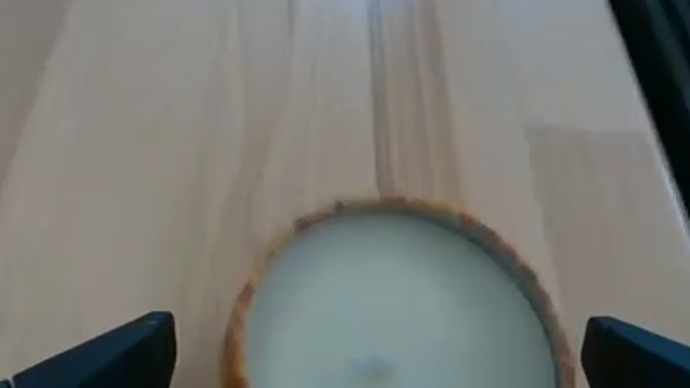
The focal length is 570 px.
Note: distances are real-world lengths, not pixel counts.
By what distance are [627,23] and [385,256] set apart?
17.7 cm

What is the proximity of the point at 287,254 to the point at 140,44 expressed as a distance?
0.107m

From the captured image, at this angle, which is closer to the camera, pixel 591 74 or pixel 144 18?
pixel 144 18

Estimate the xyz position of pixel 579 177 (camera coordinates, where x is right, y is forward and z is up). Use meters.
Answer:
(0.071, 0.175, 0.005)

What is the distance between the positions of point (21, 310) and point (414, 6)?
16.1 centimetres

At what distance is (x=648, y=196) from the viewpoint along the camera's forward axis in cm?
17.6

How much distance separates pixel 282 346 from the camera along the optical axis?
0.093 m

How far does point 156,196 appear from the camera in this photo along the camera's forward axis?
0.482 feet

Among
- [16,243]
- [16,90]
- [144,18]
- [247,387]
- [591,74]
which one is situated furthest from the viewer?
[591,74]

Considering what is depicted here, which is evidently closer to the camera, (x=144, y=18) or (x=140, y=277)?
(x=140, y=277)

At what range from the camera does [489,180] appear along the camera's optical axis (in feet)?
0.552

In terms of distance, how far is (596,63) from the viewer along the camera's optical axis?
0.687 ft

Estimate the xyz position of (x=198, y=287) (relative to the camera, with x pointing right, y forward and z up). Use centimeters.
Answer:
(-3.6, 13.4, -2.3)

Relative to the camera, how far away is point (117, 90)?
0.543ft

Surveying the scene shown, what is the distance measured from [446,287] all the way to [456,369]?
0.051ft

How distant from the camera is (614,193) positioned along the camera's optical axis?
175mm

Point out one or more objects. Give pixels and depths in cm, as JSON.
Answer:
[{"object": "yellow patterned wall", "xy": [393, 369], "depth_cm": 9.4}]

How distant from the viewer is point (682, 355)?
0.086 metres
